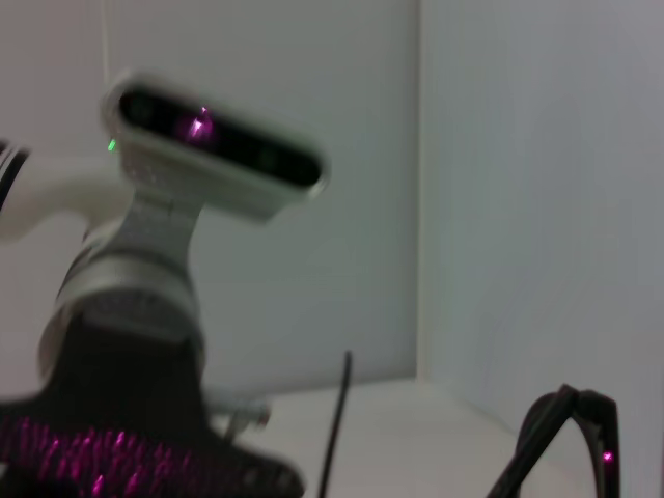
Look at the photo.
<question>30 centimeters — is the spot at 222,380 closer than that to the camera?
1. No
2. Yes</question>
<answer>1.</answer>
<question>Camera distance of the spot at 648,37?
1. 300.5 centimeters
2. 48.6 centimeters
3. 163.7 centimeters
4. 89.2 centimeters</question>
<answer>2.</answer>
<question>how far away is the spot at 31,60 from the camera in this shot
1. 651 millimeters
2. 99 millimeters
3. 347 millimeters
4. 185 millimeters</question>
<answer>1.</answer>
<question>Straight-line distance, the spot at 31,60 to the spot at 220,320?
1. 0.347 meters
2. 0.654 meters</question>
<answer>1.</answer>
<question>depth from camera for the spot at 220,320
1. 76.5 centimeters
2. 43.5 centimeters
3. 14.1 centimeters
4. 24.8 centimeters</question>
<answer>1.</answer>
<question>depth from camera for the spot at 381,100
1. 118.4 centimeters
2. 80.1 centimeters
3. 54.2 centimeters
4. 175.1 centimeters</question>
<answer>2.</answer>
